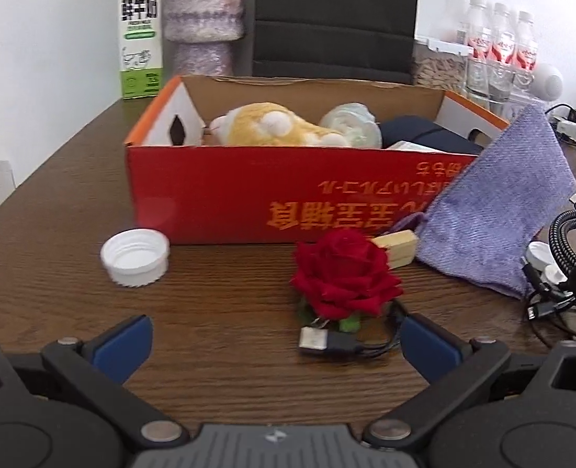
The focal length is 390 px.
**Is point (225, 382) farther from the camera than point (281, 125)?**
no

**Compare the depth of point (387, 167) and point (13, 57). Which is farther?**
point (13, 57)

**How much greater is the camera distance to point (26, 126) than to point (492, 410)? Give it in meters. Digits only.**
0.644

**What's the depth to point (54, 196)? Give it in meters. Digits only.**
0.311

